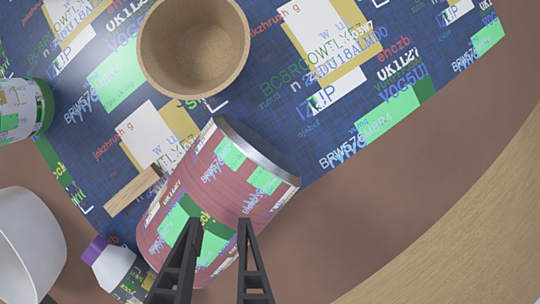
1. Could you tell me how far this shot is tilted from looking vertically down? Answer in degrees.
~15°
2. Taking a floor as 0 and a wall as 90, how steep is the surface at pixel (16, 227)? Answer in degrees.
~89°
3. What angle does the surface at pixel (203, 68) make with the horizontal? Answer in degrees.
~0°
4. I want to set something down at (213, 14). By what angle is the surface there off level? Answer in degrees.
~74°
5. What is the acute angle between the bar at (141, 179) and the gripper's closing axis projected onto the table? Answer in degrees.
~35°
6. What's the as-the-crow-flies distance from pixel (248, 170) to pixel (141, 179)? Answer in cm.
~11 centimetres
